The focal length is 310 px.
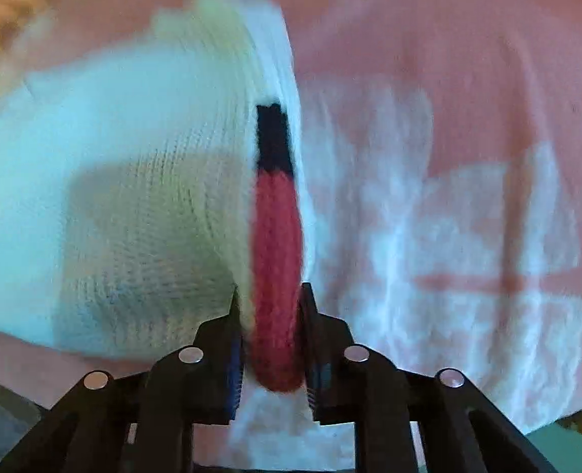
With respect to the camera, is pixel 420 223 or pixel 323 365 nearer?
pixel 323 365

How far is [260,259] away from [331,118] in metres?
0.104

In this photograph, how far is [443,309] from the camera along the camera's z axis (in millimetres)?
130

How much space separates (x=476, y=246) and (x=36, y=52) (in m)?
0.560

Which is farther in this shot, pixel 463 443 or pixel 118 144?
pixel 118 144

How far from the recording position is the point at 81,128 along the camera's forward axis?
182 mm

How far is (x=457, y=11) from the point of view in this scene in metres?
0.180

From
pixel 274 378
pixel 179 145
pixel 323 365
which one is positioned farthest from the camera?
pixel 179 145

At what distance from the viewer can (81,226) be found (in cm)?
15.6

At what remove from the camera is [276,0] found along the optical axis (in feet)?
0.675

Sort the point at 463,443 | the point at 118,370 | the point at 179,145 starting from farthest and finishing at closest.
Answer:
1. the point at 179,145
2. the point at 118,370
3. the point at 463,443

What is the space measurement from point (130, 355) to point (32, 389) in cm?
9.1

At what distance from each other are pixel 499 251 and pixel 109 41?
0.366 metres

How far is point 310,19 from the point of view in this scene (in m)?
0.191

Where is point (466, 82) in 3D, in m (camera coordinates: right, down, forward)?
(0.113, -0.094, 0.156)

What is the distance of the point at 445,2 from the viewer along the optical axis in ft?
0.609

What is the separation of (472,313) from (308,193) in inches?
4.01

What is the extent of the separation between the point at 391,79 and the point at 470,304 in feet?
0.446

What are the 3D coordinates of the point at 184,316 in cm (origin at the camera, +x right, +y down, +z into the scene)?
(-4.8, 3.7, 13.3)

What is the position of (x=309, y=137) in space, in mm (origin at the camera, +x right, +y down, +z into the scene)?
(11, -56, 170)

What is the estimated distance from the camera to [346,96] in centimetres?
17.1

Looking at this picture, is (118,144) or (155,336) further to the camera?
(118,144)

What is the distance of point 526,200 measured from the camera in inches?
4.99
